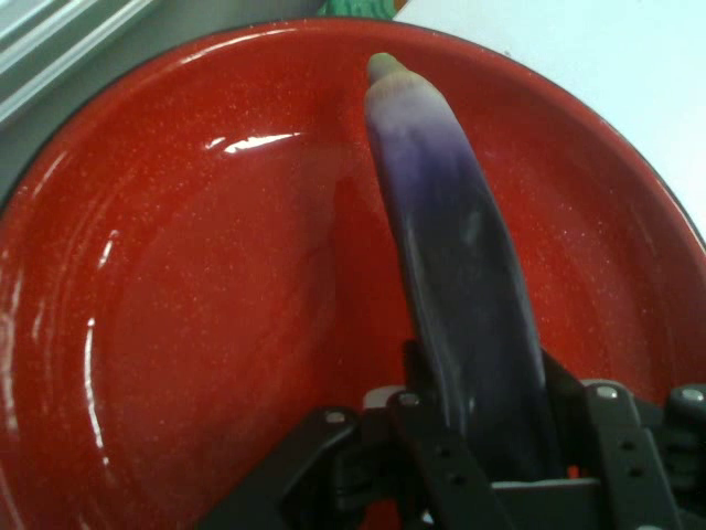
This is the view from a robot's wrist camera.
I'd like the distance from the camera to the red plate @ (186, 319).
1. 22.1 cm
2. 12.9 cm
1
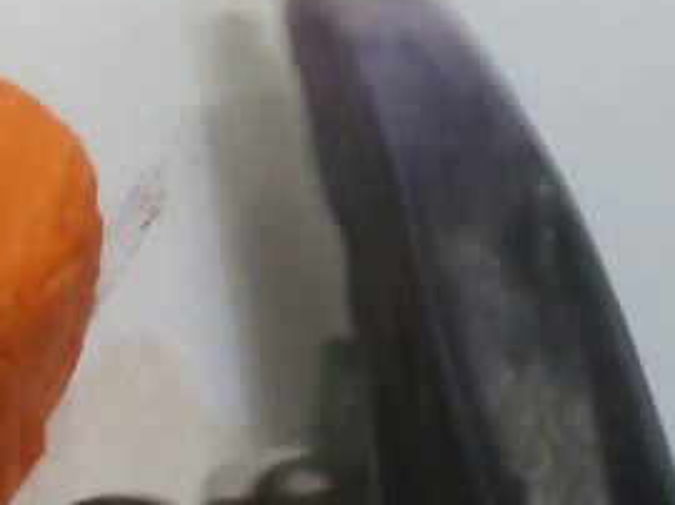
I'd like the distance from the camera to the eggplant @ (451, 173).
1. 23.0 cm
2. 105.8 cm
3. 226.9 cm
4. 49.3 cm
1
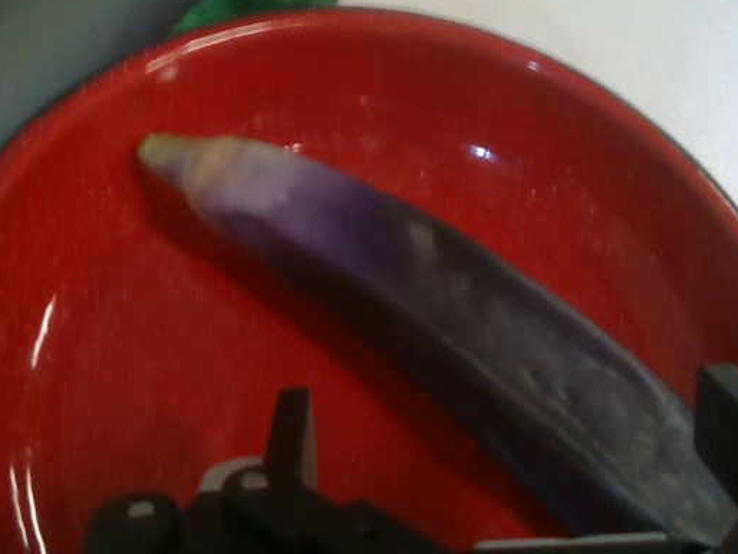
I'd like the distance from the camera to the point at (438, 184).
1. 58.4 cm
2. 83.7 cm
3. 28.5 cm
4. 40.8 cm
3
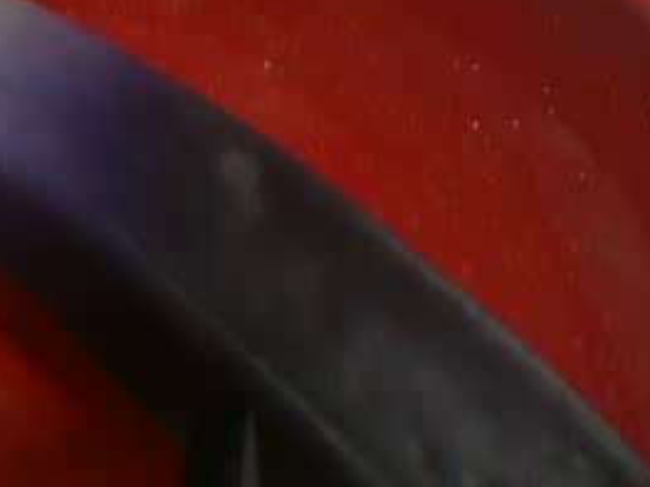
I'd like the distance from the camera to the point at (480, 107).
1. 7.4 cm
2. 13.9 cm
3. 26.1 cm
3
